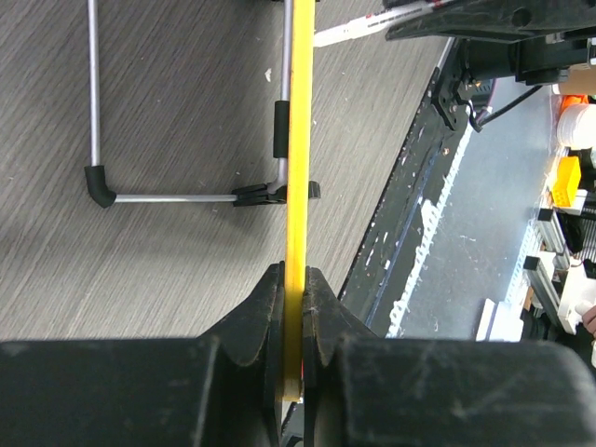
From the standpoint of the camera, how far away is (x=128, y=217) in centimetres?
25.7

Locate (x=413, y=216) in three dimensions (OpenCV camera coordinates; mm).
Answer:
(141, -9, 494)

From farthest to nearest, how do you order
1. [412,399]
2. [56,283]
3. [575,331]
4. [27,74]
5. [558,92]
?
[575,331] > [558,92] > [56,283] > [27,74] > [412,399]

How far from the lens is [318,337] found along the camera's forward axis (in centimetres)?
8.0

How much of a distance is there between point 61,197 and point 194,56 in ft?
0.417

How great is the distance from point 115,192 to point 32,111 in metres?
0.061

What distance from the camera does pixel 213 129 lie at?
292mm

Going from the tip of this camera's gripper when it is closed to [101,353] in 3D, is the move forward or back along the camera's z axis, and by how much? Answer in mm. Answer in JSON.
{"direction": "back", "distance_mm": 115}

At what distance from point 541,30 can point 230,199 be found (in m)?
0.215

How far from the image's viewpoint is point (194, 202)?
288 mm

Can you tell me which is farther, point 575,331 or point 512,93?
point 575,331

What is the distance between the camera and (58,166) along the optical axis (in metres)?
0.226

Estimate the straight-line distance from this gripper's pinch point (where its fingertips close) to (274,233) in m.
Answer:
0.196

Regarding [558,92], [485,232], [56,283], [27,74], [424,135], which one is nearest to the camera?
[27,74]

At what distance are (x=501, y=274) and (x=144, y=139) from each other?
687 millimetres

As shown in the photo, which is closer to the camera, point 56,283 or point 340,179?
point 56,283

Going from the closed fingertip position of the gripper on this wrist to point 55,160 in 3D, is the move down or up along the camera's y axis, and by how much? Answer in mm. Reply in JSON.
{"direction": "up", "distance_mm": 54}

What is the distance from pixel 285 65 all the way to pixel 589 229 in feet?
12.778

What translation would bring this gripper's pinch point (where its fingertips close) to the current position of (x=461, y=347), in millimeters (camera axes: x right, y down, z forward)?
(16, -8, -115)

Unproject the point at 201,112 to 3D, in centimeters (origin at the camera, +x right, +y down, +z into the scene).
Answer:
(-6.8, -7.8, 28.3)

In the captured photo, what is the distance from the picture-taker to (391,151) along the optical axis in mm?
450

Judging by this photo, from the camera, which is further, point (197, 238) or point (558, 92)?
point (558, 92)

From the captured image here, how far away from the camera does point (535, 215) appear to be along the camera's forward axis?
839 millimetres

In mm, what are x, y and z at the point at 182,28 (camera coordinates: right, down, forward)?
(-77, -130, 267)

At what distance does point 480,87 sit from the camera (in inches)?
22.59

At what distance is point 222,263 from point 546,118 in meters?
0.797

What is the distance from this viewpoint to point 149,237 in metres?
0.268
